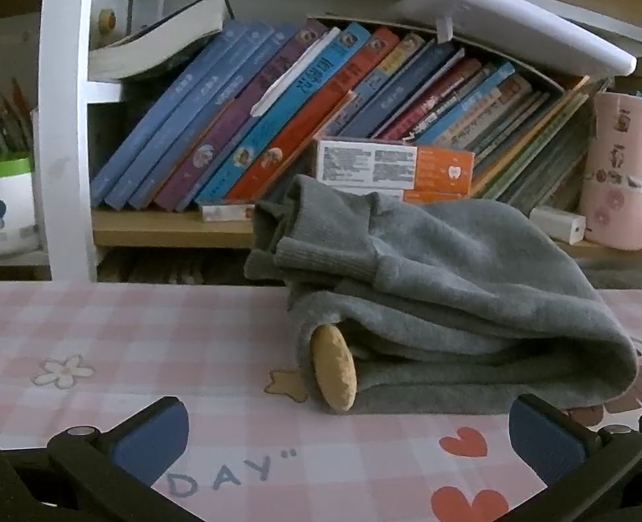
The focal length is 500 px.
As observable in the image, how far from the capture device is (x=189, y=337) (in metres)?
0.319

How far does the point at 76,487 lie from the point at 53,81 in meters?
0.374

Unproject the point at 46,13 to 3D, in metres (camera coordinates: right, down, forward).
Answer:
(-0.227, -0.202, 0.323)

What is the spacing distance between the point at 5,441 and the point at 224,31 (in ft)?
1.299

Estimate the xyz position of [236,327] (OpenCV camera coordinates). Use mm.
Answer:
(-59, 46, 339)

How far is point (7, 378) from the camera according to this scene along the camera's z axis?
0.250 m

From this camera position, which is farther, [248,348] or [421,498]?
[248,348]

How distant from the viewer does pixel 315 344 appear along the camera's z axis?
23.8cm

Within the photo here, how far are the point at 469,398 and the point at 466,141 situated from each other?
0.314 meters

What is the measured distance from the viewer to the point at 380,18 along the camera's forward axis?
0.471m

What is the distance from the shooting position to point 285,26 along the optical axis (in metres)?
0.441

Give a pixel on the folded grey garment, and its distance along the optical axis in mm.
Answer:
(449, 299), 242 mm

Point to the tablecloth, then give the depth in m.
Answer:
(17, 352), 0.279 m

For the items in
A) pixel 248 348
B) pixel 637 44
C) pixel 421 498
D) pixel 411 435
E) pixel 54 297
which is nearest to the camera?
pixel 421 498

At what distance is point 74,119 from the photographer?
0.357m

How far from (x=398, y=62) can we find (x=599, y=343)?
1.083 feet

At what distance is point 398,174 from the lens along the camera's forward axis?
43.1 centimetres

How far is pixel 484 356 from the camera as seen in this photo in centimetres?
26.3

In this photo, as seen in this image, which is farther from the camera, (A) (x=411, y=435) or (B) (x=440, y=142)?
(B) (x=440, y=142)
